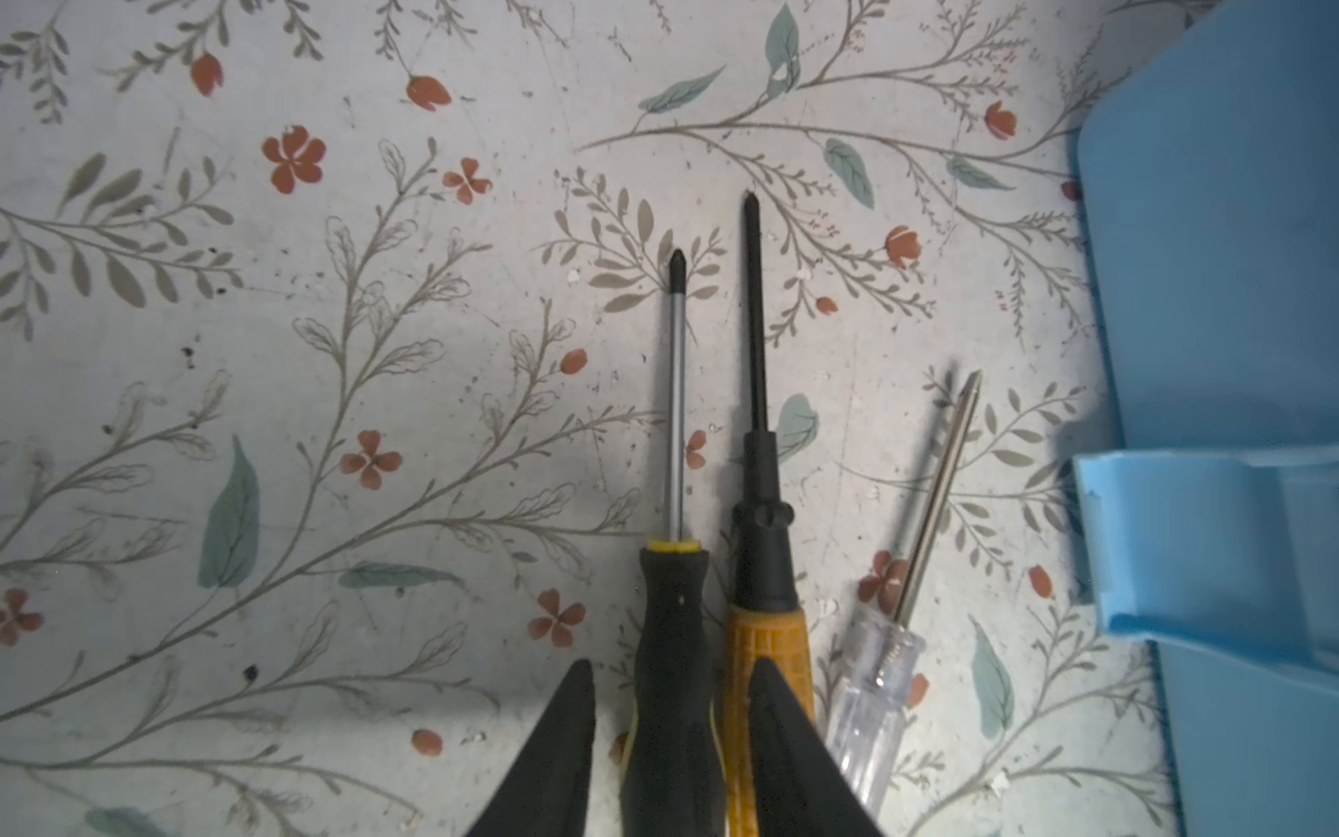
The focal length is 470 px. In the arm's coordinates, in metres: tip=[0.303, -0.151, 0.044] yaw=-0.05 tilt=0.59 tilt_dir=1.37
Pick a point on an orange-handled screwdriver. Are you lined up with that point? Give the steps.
Orange-handled screwdriver: pixel (769, 629)
Going straight down, the gripper lands at: (660, 659)
Offset right in the picture ~ 0.026 m
Offset up in the picture ~ 0.005 m
Picture right, in the arm's axes = (cos(yaw), sin(yaw)) = (cos(-0.05), sin(-0.05)) = (0.999, -0.050)
Picture up, in the arm's axes = (-sin(yaw), cos(yaw)) = (0.050, 0.999)
Move = offset right * picture right + offset up * picture up = 0.026 * (0.999, -0.050) + 0.005 * (0.050, 0.999) = (0.026, 0.004) m
Target = tip + move = (0.303, -0.151) + (0.026, 0.004) = (0.329, -0.147) m
Length of the move = sqrt(0.026**2 + 0.004**2) = 0.026 m
Lined up (within 0.02 m)? 0.026 >= 0.02, so no
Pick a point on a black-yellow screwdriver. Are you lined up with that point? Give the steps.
Black-yellow screwdriver: pixel (671, 751)
Going straight down, the gripper lands at: (660, 659)
Offset right in the picture ~ 0.002 m
Offset up in the picture ~ -0.018 m
Picture right, in the arm's axes = (cos(yaw), sin(yaw)) = (cos(-0.05), sin(-0.05)) = (0.999, -0.050)
Picture up, in the arm's axes = (-sin(yaw), cos(yaw)) = (0.050, 0.999)
Move = offset right * picture right + offset up * picture up = 0.002 * (0.999, -0.050) + (-0.018) * (0.050, 0.999) = (0.001, -0.018) m
Target = tip + move = (0.303, -0.151) + (0.001, -0.018) = (0.304, -0.169) m
Length of the move = sqrt(0.001**2 + (-0.018)**2) = 0.018 m
Lined up (within 0.02 m)? 0.018 < 0.02, so yes
